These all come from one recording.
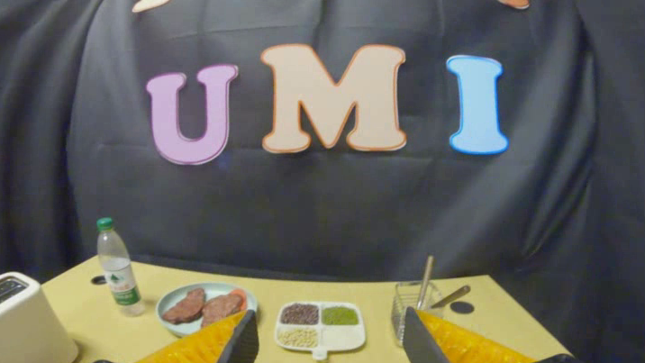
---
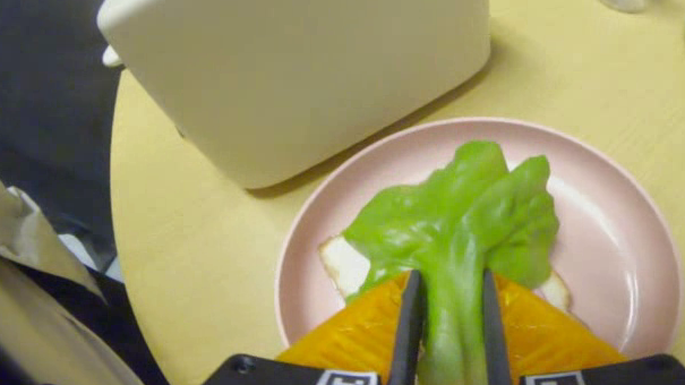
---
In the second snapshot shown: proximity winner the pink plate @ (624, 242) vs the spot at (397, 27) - the pink plate @ (624, 242)
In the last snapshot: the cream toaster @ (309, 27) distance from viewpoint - 6 in
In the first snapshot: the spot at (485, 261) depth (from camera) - 28 in
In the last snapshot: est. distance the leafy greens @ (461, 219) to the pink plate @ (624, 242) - 4 in
